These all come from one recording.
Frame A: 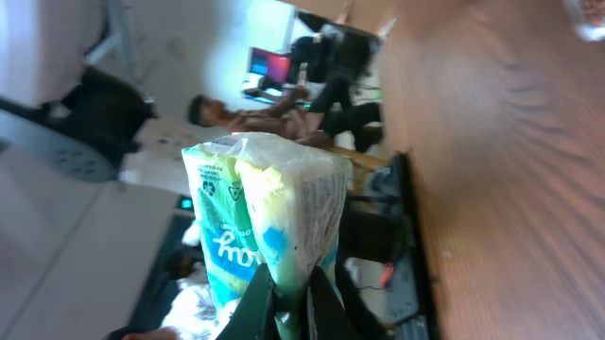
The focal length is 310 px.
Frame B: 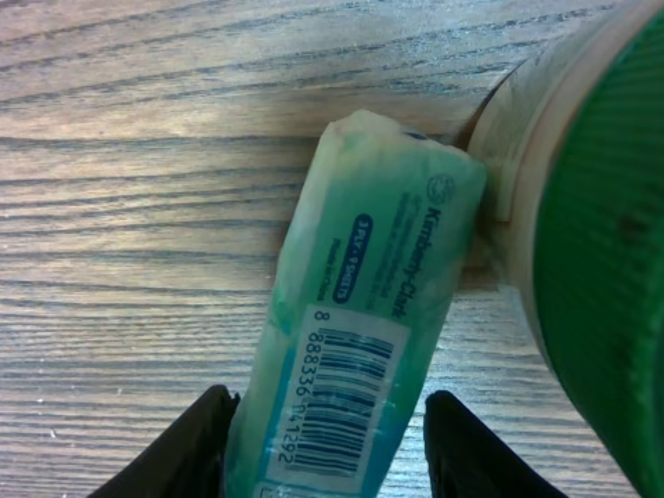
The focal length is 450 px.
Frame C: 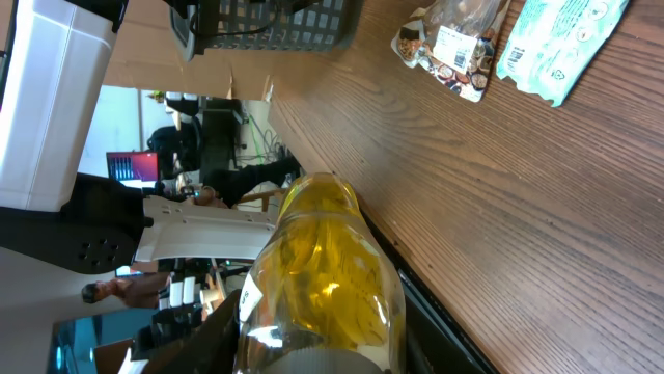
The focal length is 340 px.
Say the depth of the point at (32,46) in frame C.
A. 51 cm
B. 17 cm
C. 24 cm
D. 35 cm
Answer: C
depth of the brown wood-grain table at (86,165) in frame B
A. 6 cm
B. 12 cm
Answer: B
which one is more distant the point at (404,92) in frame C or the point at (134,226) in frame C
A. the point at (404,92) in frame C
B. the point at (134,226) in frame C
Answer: A
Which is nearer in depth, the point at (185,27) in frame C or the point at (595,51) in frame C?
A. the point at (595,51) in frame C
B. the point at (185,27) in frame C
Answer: A
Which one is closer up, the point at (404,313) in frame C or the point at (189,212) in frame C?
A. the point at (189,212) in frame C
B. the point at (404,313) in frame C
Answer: B
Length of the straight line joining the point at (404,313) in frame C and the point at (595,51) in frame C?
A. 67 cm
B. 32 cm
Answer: B
